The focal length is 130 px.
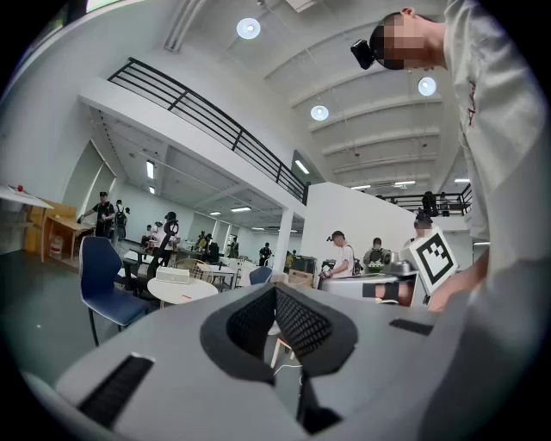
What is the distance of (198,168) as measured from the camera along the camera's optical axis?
9.444 ft

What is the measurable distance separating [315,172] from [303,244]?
140.10 inches

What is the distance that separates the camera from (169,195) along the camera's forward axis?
4932mm

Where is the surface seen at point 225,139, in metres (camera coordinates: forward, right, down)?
(2.419, -1.058, -1.734)

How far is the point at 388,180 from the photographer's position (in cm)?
566.3

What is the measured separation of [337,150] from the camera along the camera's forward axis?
17.305 ft

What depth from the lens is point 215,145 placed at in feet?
6.96

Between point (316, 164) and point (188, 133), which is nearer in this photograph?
point (188, 133)

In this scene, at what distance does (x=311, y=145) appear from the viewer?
5.16 metres

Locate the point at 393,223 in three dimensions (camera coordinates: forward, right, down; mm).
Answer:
(2826, 3267, 96)

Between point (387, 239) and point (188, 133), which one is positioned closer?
point (188, 133)

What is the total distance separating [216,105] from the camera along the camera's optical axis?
2.27 meters

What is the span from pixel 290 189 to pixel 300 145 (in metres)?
1.99

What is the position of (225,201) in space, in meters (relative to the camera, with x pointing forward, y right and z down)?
(4.930, -1.961, -0.750)

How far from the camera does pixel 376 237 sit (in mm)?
2999

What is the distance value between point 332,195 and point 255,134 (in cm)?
305.2

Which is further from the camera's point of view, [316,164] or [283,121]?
[316,164]

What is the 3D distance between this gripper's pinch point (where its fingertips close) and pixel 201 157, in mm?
2575

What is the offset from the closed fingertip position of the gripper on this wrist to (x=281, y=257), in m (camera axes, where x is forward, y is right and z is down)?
(3.424, 0.171, 1.007)

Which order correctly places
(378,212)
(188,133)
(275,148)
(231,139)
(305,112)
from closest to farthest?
(188,133) < (231,139) < (378,212) < (275,148) < (305,112)

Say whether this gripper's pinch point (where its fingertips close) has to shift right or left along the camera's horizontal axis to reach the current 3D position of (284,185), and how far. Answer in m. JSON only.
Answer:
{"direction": "right", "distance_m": 0.299}

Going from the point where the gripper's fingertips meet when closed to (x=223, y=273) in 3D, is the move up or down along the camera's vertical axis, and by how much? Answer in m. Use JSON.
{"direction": "down", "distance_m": 0.951}

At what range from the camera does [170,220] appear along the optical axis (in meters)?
1.17

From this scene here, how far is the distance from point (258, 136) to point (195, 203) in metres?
4.19

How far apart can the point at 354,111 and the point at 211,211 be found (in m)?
7.29

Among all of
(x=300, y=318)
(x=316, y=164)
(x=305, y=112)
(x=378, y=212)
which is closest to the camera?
(x=300, y=318)

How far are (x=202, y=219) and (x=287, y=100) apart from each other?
655.0cm
